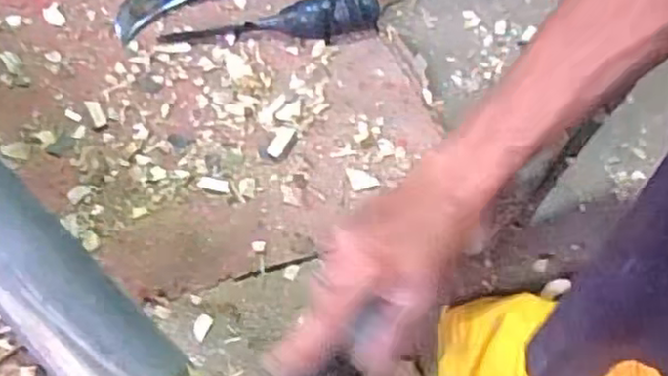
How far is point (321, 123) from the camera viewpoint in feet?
1.95

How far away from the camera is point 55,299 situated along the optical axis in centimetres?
40.7

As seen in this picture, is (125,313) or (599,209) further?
(599,209)

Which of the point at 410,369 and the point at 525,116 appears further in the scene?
the point at 410,369

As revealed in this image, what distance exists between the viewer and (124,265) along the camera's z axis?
51.5cm

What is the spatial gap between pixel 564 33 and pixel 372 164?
0.743 ft

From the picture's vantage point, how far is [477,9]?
680 mm

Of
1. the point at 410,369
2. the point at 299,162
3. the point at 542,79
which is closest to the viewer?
the point at 542,79

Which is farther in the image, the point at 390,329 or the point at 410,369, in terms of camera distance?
the point at 410,369

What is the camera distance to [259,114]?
593 millimetres

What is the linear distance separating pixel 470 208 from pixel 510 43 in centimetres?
29.9

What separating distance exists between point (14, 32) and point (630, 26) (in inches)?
19.96

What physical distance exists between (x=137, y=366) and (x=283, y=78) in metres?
0.31

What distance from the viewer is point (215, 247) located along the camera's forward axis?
1.743ft

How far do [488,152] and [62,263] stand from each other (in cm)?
26.9

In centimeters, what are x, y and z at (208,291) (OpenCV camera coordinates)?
(-9.5, 7.8, 52.0)

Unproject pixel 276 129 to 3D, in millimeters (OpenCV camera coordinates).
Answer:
(-48, -49, 588)

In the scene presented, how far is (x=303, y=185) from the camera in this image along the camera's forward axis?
0.57 metres

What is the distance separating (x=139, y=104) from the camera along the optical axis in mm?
589

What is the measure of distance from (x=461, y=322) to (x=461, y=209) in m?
0.13

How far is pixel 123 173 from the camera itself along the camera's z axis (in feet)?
1.82

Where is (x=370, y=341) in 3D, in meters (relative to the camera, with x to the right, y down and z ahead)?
(0.022, 0.091, 0.410)

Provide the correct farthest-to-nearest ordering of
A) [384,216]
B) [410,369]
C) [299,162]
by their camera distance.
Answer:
[299,162] → [410,369] → [384,216]
